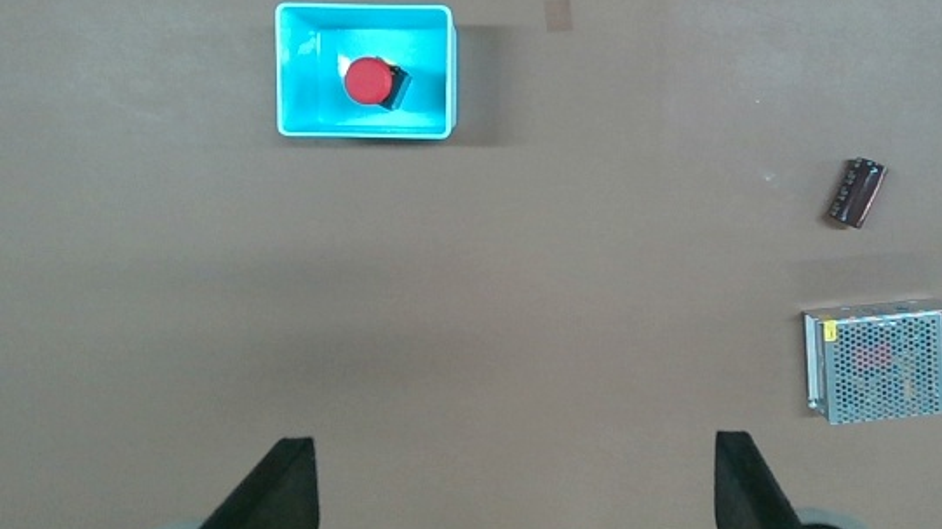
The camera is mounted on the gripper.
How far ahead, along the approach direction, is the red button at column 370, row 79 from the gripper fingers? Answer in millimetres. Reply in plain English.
The remaining forward travel before the fingers are even with the red button at column 370, row 79 is 392 mm.
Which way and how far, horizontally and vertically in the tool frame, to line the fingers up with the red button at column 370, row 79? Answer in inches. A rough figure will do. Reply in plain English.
Aligning the claw with the red button at column 370, row 79 in the gripper frame takes 6 in left and 5 in up.
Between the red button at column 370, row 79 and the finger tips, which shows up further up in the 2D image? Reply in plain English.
The red button at column 370, row 79 is further up in the 2D image.
